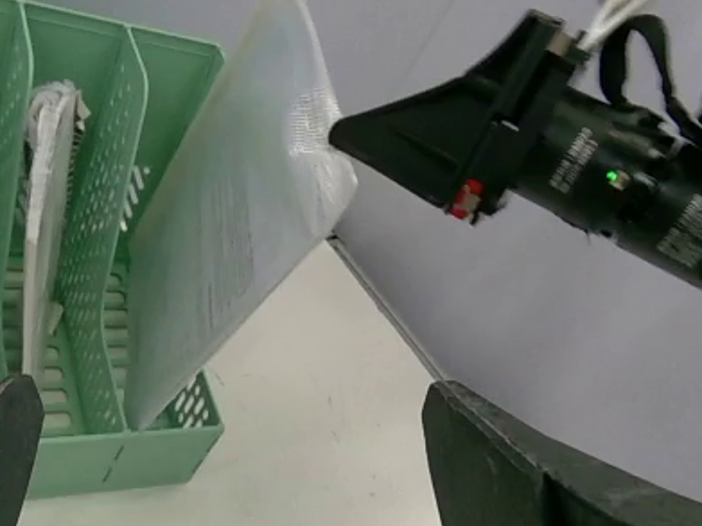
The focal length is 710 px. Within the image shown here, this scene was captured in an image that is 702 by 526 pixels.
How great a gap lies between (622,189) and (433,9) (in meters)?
0.585

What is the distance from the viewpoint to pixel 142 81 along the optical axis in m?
0.500

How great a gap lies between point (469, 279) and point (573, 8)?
1.040 feet

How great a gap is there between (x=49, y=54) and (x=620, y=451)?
27.41 inches

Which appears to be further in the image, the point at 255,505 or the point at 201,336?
the point at 255,505

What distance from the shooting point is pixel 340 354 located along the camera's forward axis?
81.3 cm

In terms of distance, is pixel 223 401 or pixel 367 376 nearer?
pixel 223 401

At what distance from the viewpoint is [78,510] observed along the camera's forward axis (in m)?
0.523

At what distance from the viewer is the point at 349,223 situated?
1018mm

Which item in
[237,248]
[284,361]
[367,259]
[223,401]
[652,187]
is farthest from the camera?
[367,259]

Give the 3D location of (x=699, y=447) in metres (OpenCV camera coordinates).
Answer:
(0.349, 0.188, 0.748)

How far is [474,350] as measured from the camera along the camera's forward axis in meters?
0.903

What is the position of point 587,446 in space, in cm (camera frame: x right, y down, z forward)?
(26.5, 20.8, 82.3)

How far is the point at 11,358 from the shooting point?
0.579m

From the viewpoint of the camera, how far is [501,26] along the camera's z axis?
0.837 m

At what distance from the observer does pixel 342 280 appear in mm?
917

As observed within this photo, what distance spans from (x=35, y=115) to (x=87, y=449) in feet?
0.776

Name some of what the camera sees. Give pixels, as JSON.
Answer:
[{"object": "mesh pouch", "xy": [232, 201]}]
